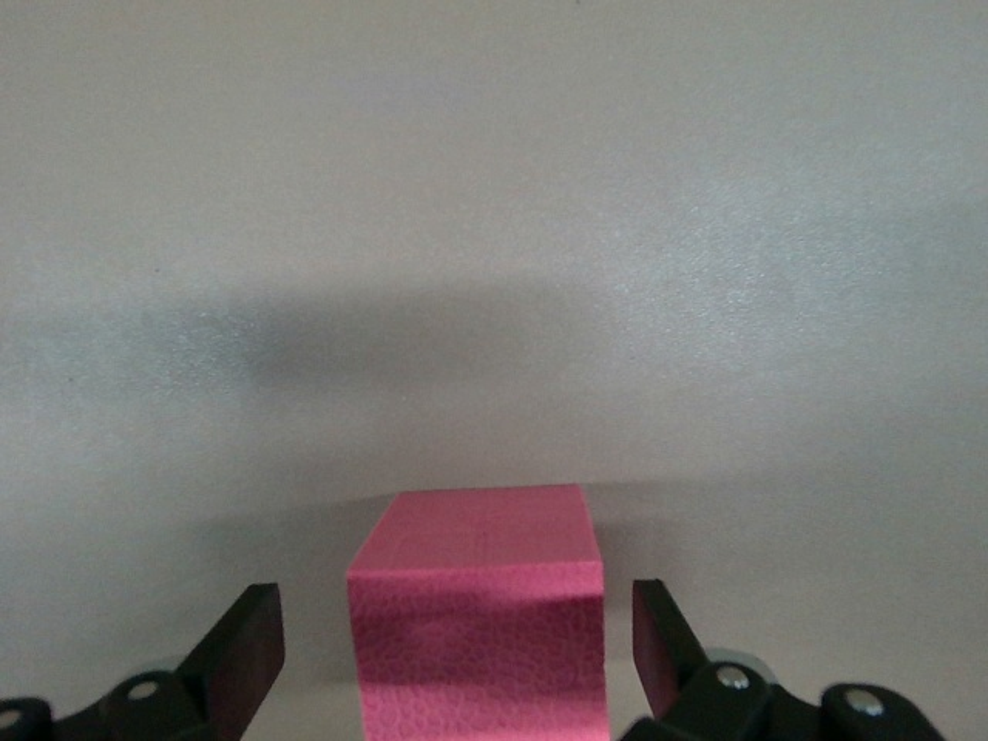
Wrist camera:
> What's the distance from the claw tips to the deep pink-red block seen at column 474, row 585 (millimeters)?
31 mm
